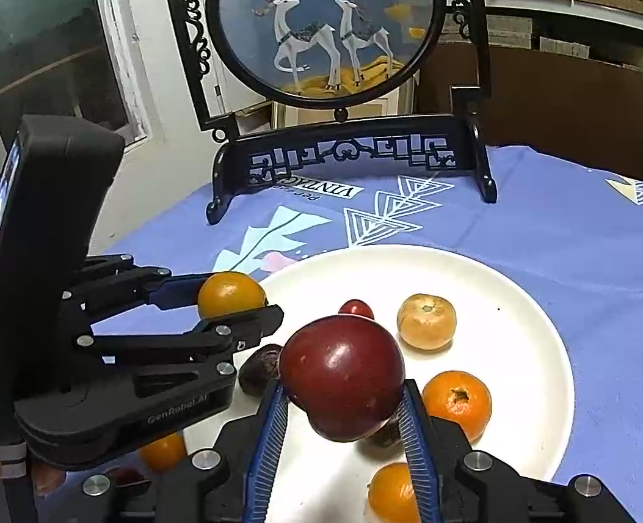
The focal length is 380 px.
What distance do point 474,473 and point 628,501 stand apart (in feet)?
0.630

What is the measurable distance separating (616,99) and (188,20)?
1.033 m

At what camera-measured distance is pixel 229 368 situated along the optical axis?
0.137 metres

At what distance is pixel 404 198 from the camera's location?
0.470 meters

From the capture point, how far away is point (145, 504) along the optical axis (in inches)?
2.35

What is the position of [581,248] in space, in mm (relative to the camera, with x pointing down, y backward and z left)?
(-19, -327, -270)

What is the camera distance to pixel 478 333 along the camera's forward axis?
258 mm

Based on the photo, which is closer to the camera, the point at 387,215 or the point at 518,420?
the point at 518,420

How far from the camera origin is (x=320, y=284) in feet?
1.046

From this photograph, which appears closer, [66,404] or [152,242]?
[66,404]

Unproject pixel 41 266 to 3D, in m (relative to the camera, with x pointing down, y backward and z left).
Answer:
(-0.001, -0.080, 0.075)

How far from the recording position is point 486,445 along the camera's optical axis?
18.9 cm

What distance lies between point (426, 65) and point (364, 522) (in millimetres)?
1264

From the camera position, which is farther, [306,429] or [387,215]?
[387,215]

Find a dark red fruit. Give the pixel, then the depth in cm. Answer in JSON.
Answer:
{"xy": [342, 377], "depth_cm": 9.6}

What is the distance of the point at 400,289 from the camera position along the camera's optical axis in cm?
30.8

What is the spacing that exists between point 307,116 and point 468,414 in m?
1.423

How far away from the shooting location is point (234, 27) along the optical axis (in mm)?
422
